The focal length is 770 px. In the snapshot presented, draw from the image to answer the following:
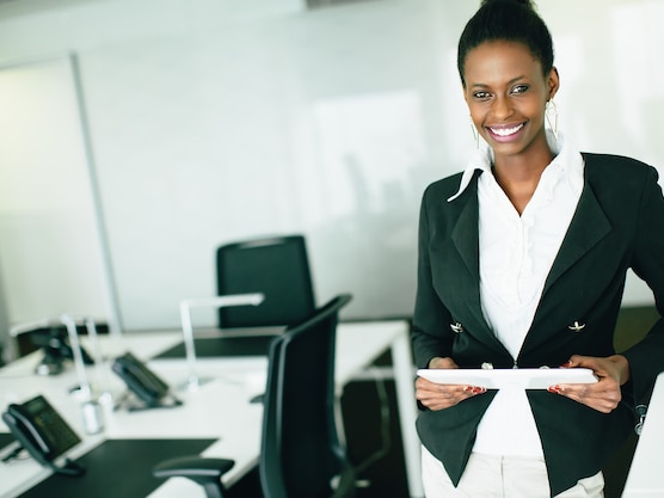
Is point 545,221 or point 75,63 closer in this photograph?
point 545,221

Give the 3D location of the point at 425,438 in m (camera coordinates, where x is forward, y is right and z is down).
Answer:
(1.33, 0.16, 0.33)

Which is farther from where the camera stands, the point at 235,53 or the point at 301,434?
the point at 235,53

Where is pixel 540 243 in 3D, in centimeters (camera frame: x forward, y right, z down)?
(122, 33, -1)

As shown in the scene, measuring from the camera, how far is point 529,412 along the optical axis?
3.99 ft

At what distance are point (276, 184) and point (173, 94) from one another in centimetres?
92

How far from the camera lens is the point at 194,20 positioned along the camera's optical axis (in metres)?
5.00

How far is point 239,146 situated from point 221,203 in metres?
0.41

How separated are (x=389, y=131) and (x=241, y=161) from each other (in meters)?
1.03

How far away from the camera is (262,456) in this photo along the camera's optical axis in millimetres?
1950

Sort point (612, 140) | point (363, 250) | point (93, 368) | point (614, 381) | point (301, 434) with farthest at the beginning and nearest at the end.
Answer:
point (363, 250)
point (612, 140)
point (93, 368)
point (301, 434)
point (614, 381)

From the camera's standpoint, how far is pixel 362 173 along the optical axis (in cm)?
482

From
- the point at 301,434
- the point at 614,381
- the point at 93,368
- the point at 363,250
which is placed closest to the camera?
the point at 614,381

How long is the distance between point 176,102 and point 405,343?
2786mm

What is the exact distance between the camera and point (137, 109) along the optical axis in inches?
205

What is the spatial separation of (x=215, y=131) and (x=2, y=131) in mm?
2315

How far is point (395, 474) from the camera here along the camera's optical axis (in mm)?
3292

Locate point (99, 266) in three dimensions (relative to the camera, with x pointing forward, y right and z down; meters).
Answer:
(5.55, -1.66, 0.13)

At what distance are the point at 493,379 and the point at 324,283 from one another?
393cm

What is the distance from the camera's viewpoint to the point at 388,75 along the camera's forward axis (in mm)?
4592

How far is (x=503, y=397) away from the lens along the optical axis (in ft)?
4.08

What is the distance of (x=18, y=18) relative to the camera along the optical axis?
4.78 meters
